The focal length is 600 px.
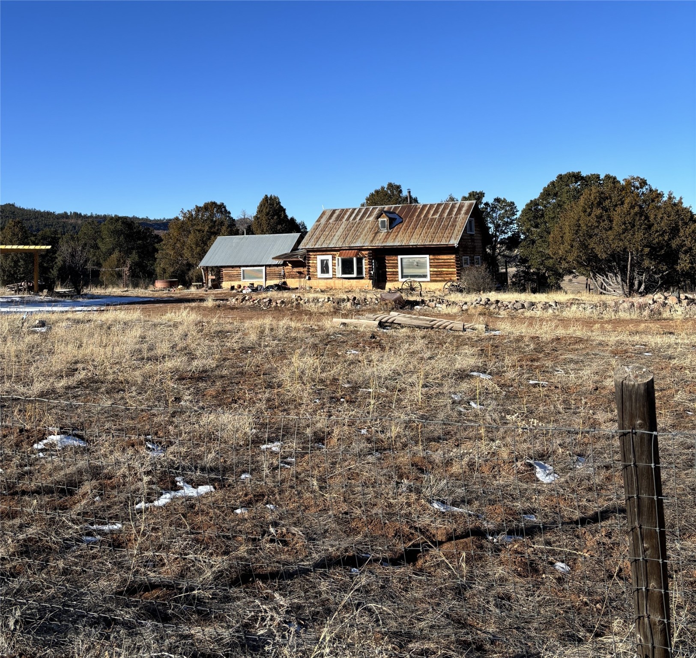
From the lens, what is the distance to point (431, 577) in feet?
13.0

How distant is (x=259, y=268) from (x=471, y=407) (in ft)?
114

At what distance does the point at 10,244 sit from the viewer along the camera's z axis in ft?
145

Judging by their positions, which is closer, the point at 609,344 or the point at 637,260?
the point at 609,344

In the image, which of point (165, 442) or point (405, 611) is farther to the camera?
point (165, 442)

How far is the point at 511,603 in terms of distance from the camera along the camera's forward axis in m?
3.70

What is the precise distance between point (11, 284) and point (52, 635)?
42226 millimetres

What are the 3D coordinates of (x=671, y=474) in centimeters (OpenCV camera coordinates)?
(302, 136, 560)

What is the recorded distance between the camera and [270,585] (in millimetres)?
3865

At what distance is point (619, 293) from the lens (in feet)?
86.8

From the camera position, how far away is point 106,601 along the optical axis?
3662 millimetres

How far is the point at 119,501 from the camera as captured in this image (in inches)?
200

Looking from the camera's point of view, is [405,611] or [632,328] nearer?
[405,611]

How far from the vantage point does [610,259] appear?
26.3m

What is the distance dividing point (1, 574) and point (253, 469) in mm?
2271

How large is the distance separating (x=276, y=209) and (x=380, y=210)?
1777cm

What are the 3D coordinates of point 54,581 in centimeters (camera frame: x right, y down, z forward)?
(-191, 164, 389)

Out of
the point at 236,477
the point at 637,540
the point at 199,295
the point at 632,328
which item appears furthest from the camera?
the point at 199,295

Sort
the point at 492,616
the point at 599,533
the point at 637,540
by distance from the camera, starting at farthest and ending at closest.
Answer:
the point at 599,533 > the point at 492,616 > the point at 637,540

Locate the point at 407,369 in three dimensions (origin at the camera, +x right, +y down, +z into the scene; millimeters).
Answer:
(989, 668, 9891)

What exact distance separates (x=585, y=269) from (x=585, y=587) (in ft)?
85.1

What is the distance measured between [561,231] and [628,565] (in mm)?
26009

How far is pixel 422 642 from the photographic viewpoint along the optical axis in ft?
10.8
